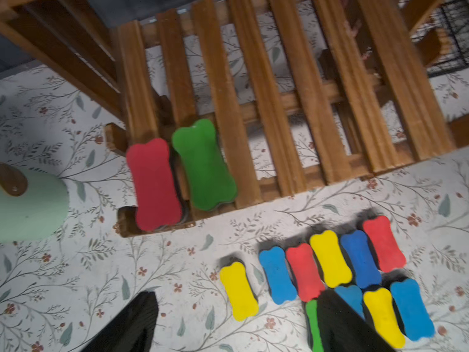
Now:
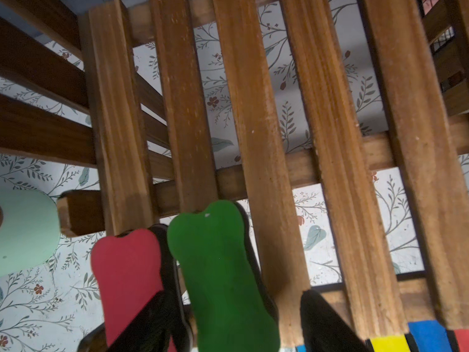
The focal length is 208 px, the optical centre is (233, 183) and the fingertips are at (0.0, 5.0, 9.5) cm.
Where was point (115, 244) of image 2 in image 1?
[141, 148]
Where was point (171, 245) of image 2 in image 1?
[174, 143]
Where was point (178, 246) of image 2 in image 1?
[178, 143]
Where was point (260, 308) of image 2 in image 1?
[225, 171]
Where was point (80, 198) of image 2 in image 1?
[116, 128]
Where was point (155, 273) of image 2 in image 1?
[166, 160]
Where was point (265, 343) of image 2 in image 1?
[228, 189]
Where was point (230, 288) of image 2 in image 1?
[208, 163]
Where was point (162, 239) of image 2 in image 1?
[169, 142]
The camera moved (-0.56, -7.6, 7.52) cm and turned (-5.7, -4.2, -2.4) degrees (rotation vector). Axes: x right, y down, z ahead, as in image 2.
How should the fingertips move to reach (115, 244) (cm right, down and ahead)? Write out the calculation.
Same point in image 1: (141, 148)
Lens distortion: small
Corrected for the turn = (141, 148) rotated by (5.7, 4.2, 2.4) degrees = (159, 124)
Shift in y = 124 - 244 = -120 px
Pixels from centre = 124 - 183 = -59 px
Depth = (focal length · move down - pixels from centre · move ahead) / shift = (208 · (-7.6) - (-59) · 7.52) / (-120) = (-1580.8 - (-443.68)) / (-120) = -1137.12 / (-120) = 9.5 cm
Right of the camera ≈ -5.4 cm
Down from the camera ≈ 2.6 cm
Offset = (right, down, depth) - fingertips = (-5.4, 2.6, 9.5) - (0.0, 5.0, 9.5) = (-5.4, -2.4, 0.0) cm
Between the fingers? no
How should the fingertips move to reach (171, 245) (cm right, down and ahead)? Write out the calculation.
Same point in image 1: (174, 143)
Lens distortion: small
Corrected for the turn = (174, 143) rotated by (5.7, 4.2, 2.4) degrees = (191, 120)
Shift in y = 120 - 245 = -125 px
Pixels from centre = 120 - 183 = -63 px
Depth = (focal length · move down - pixels from centre · move ahead) / shift = (208 · (-7.6) - (-63) · 7.52) / (-125) = (-1580.8 - (-473.76)) / (-125) = -1107.04 / (-125) = 8.9 cm
Right of the camera ≈ -2.7 cm
Down from the camera ≈ 2.5 cm
Offset = (right, down, depth) - fingertips = (-2.7, 2.5, 8.9) - (0.0, 5.0, 9.5) = (-2.7, -2.5, -0.6) cm
Between the fingers? no
